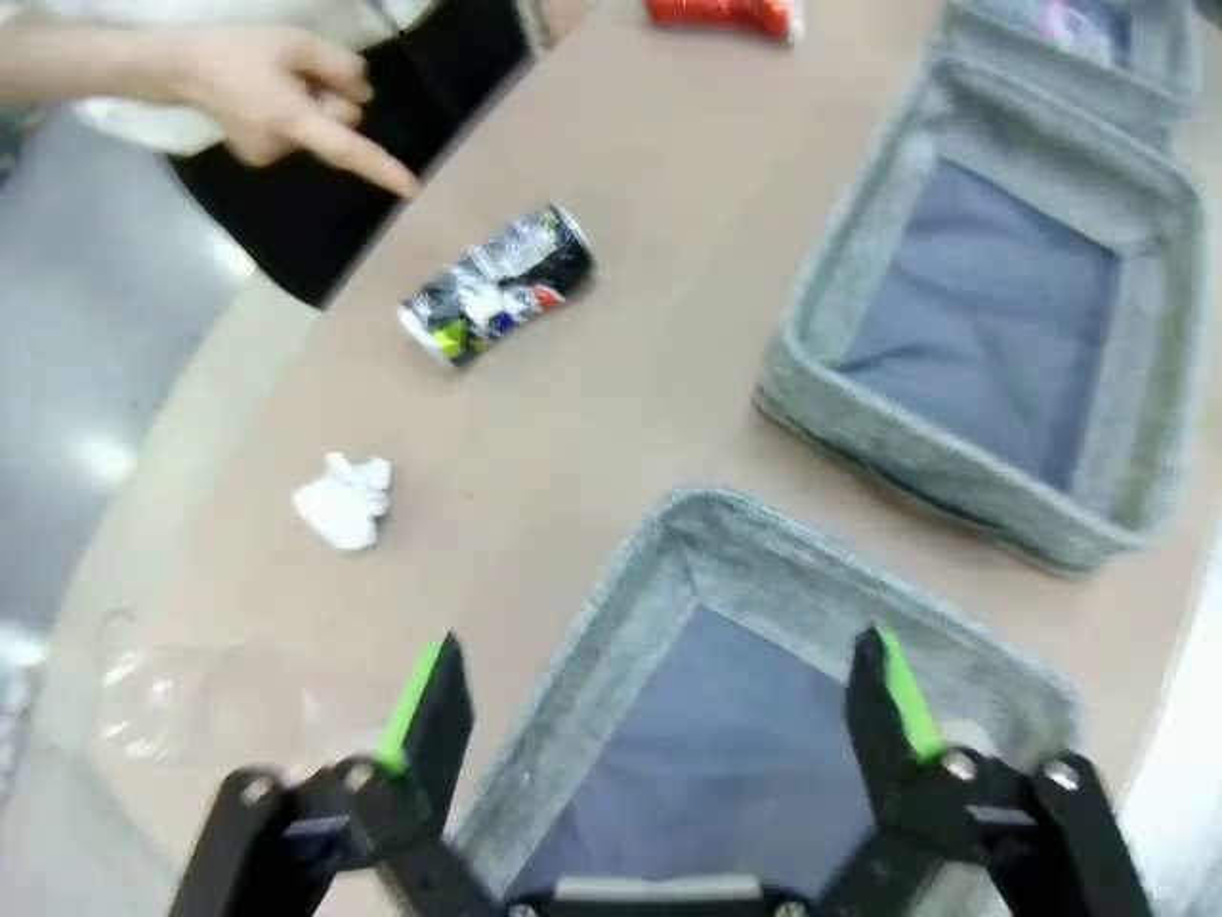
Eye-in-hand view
Before I do anything, I need to know how wide the black can is. Round it.
5 centimetres

Tell me how far into the scene the table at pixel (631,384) sits, measured from the camera. Round it.
40 centimetres

how long the black can is? Round it.
11 centimetres

